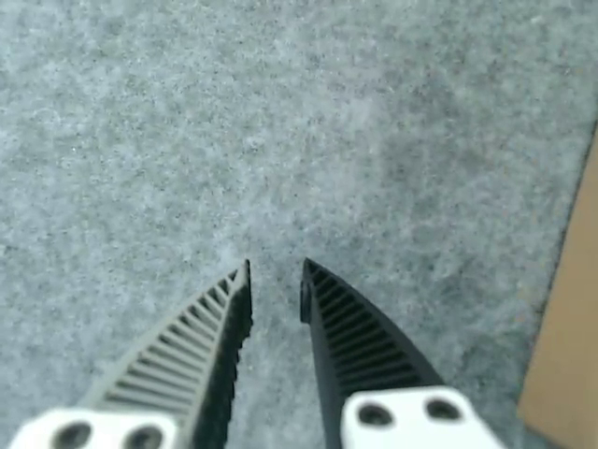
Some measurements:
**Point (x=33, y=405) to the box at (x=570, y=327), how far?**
18.9cm

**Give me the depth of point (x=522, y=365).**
15.7cm

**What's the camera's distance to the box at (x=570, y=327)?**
14.8cm

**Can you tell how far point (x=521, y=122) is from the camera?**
16.8cm

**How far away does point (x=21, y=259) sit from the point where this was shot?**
15.3cm

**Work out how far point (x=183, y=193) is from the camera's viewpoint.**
15.9cm

